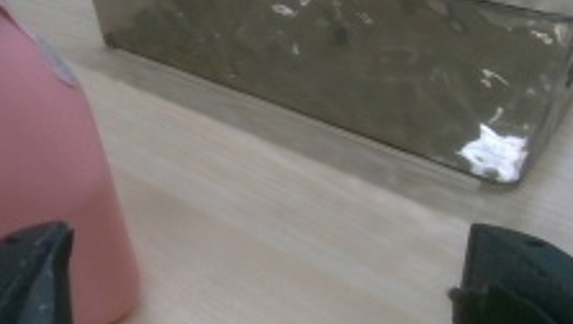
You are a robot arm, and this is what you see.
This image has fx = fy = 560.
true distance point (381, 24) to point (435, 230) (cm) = 8.4
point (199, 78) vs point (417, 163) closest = point (417, 163)
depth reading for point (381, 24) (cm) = 23.3
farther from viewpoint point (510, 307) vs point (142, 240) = point (142, 240)
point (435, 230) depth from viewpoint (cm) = 23.2
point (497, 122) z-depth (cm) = 23.2
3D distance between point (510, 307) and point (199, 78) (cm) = 25.6
